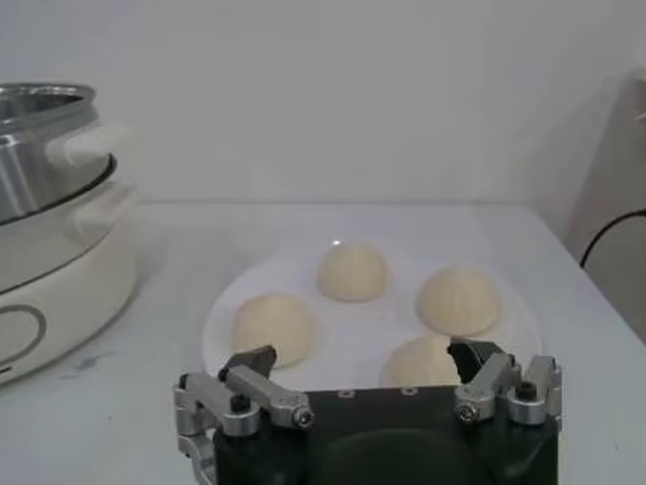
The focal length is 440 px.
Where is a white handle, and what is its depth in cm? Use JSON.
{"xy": [91, 222], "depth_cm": 39.5}
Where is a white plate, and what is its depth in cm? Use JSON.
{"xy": [364, 328], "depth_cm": 44.6}
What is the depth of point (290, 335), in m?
0.426
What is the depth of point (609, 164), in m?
0.649
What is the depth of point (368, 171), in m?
0.702
